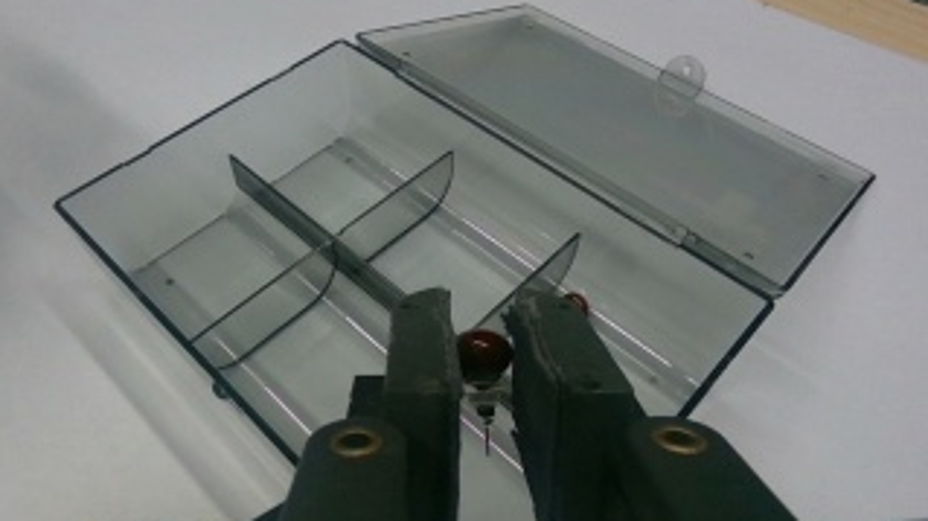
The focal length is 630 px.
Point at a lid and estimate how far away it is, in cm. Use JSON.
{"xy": [728, 184], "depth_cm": 26.0}
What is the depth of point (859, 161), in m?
0.266
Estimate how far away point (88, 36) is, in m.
0.327
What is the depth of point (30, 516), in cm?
18.8
